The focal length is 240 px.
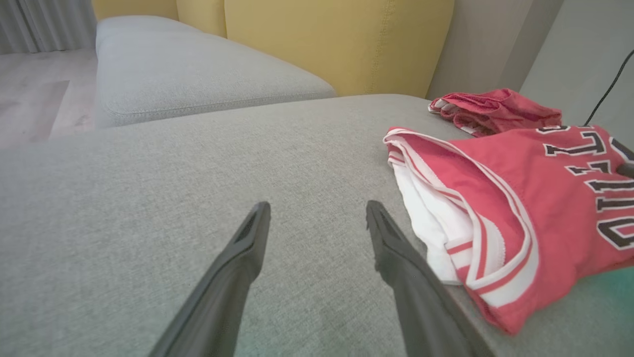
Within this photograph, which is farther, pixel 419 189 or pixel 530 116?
pixel 530 116

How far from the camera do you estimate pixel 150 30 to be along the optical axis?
42.16 inches

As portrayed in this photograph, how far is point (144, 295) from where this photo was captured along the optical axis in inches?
4.70

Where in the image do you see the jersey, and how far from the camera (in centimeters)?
(520, 208), 16.9 centimeters

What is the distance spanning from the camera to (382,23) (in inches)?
22.90

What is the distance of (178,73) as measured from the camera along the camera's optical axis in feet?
1.753

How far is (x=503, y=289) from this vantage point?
13.3cm

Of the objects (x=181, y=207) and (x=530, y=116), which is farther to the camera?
(x=530, y=116)

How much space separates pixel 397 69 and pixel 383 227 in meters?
0.703

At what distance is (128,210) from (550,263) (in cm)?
27.9

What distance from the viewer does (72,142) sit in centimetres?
22.9

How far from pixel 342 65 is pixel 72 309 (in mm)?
745

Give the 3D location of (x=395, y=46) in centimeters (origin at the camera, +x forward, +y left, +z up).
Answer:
(61.6, -20.1, 36.7)

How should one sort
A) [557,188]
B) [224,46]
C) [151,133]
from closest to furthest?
1. [557,188]
2. [151,133]
3. [224,46]

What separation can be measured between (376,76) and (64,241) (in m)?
0.692

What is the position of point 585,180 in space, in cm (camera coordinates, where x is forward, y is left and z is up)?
(18.8, -22.1, 0.7)

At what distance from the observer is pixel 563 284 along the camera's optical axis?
0.466ft

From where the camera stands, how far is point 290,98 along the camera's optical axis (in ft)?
1.907

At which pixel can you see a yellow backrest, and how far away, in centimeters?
(322, 39), 73.3 centimeters
